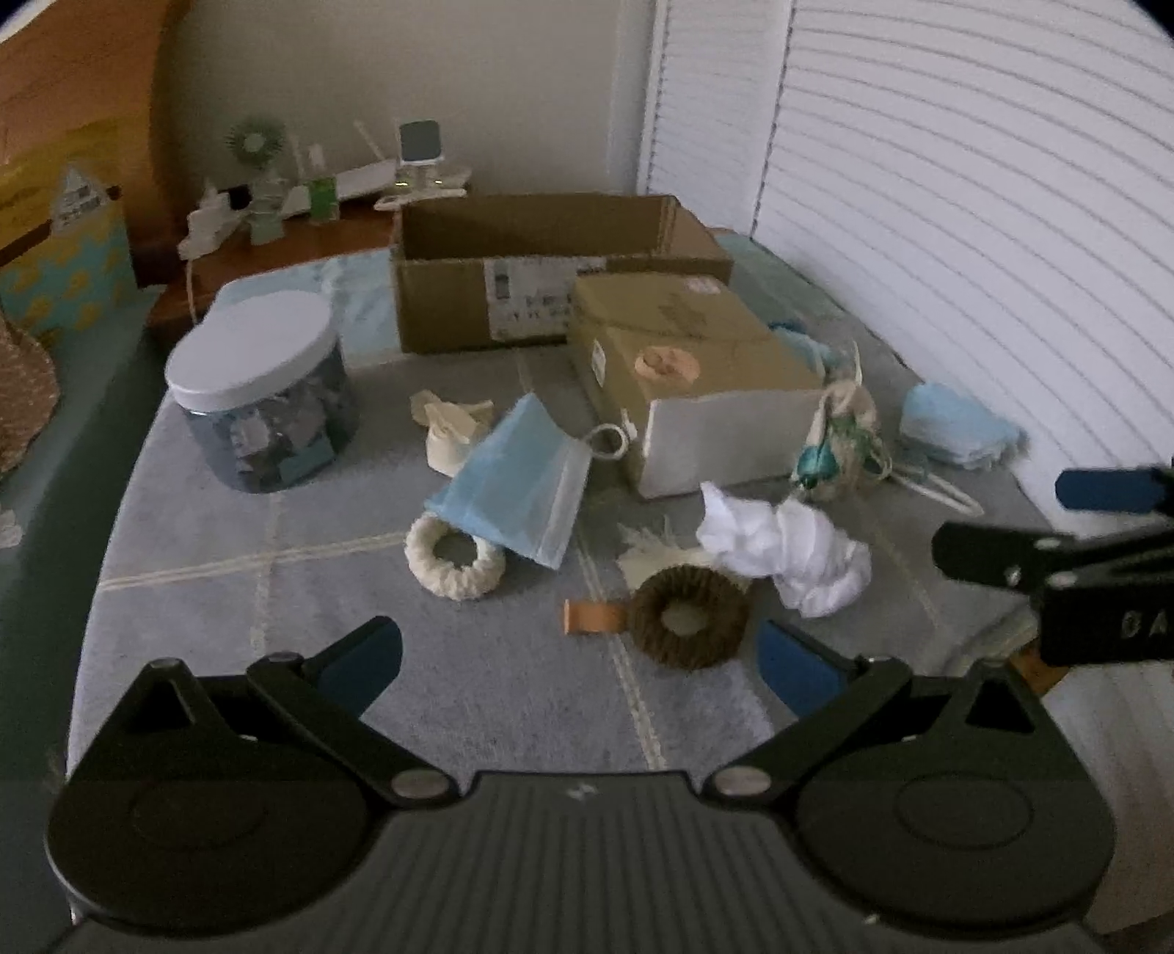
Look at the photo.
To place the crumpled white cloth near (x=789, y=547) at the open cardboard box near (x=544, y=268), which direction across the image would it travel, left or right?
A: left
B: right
A
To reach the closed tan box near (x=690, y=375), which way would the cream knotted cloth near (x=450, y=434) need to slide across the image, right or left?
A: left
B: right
B
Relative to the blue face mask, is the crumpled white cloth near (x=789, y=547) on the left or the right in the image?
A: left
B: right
B
